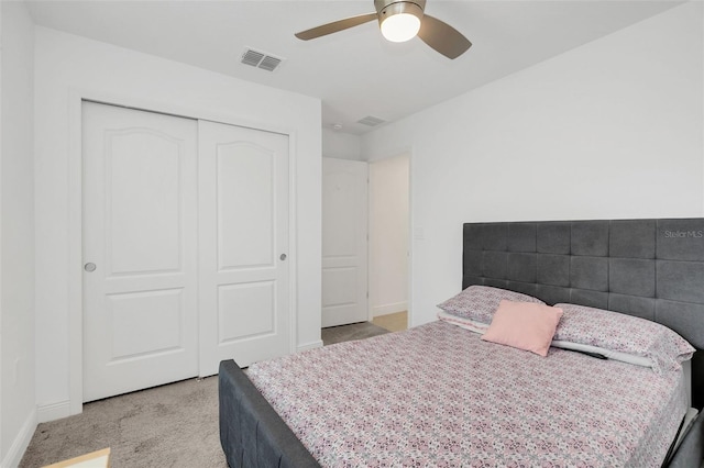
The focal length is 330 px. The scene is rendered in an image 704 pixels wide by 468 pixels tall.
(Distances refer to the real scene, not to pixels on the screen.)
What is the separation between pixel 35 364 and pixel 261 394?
172 centimetres

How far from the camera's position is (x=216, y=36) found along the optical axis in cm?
224

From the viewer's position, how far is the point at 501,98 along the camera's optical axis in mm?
2830

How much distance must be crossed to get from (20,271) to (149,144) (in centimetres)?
117

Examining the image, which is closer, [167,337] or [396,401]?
[396,401]

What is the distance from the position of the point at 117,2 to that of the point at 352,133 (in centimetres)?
289

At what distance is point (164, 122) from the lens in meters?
2.61

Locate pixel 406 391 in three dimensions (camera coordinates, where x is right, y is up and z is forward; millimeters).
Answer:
(239, -694, 1466)

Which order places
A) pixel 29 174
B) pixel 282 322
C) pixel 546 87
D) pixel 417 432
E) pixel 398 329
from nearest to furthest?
1. pixel 417 432
2. pixel 29 174
3. pixel 546 87
4. pixel 282 322
5. pixel 398 329

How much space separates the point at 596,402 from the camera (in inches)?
54.5

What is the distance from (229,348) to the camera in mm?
2908

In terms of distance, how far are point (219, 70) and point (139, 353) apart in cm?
231

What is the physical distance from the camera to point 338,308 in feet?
14.0

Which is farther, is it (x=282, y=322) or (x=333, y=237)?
(x=333, y=237)

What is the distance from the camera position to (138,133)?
251 centimetres

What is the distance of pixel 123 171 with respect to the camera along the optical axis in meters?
2.46

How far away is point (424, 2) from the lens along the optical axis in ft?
5.00

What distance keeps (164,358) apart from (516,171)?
10.5ft

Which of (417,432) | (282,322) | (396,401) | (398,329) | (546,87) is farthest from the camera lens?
(398,329)

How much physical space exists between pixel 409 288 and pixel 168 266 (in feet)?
7.79

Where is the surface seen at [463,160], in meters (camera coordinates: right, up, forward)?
(1.06, 0.69, 3.15)

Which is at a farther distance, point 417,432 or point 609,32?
point 609,32

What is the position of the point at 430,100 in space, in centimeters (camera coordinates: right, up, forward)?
(78, 132, 329)
